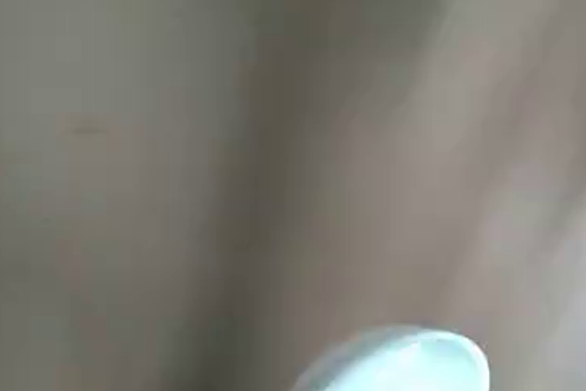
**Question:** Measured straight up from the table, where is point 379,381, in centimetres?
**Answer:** 22.4 centimetres

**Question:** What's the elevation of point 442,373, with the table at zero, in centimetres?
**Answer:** 22.7 centimetres

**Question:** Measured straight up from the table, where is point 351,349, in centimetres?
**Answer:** 22.3 centimetres

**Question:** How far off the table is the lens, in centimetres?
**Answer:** 32.2 centimetres

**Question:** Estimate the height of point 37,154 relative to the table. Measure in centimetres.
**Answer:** 0.0 centimetres

